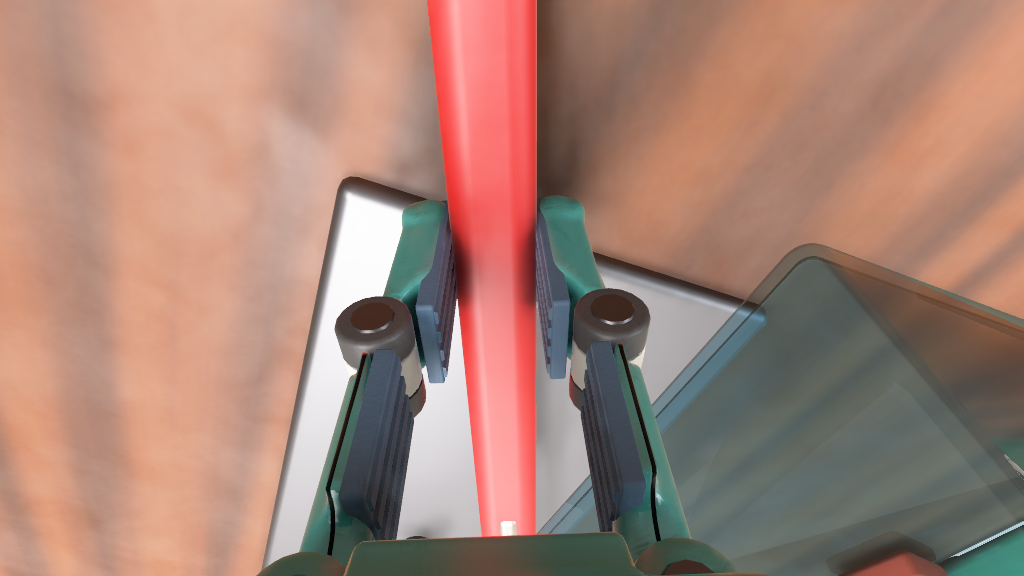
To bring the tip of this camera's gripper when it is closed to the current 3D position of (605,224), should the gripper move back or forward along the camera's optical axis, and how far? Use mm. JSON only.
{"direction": "forward", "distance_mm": 36}

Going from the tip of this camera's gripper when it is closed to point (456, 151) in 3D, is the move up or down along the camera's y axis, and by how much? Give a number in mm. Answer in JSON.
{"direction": "up", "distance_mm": 25}

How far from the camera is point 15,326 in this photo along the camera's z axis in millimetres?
195

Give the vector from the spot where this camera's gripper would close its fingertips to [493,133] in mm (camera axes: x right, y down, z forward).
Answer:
(0, -28, -24)

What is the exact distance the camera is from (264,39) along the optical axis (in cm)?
13.5

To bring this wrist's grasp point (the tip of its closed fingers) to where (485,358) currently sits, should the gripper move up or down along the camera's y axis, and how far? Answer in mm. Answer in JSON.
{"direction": "down", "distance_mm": 25}

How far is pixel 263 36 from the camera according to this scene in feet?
0.440

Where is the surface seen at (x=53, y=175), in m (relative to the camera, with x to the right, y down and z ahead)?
(-0.138, -0.034, 0.157)

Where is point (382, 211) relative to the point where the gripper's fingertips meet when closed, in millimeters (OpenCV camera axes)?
(-35, -18, 23)

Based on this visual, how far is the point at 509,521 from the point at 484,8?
169mm

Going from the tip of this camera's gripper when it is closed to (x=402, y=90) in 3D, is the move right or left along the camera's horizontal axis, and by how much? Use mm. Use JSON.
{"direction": "left", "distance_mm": 26}

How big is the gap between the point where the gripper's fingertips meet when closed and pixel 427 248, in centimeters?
2.2

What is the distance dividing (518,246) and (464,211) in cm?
1.6

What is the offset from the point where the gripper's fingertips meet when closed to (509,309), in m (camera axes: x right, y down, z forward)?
(0.004, 0.011, 0.003)

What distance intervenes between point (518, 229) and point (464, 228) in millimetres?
13

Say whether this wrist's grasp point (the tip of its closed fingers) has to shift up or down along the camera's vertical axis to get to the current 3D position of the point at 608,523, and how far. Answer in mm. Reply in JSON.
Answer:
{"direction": "down", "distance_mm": 43}

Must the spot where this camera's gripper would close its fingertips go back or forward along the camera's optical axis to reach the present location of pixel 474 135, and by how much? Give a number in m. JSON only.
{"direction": "back", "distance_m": 0.023}

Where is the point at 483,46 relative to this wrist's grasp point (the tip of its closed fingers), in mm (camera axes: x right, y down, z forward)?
(-1, -42, -33)

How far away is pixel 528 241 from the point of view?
0.427ft

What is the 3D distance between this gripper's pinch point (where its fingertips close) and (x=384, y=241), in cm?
4.8
